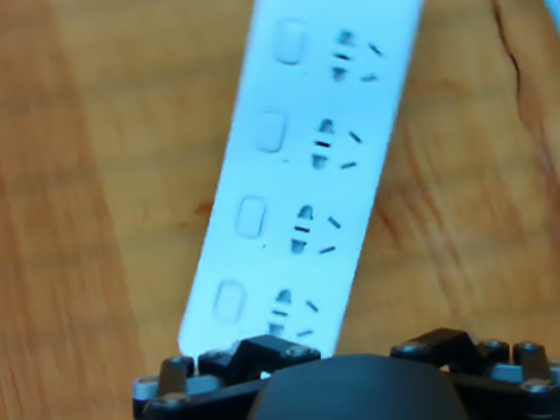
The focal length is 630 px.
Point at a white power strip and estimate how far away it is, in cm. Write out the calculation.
Pixel: (336, 10)
Endpoints: (229, 140), (379, 173)
Span in pixels = √((379 − 229)² + (173 − 140)²) = 154 px
Physical span ≈ 7.3 cm
Distance from the camera = focal length × physical span / span in pixels = 630 × 7.3 / 154 = 29.9 cm
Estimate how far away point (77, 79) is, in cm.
31.1
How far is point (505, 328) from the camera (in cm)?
34.8
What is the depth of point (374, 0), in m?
0.293
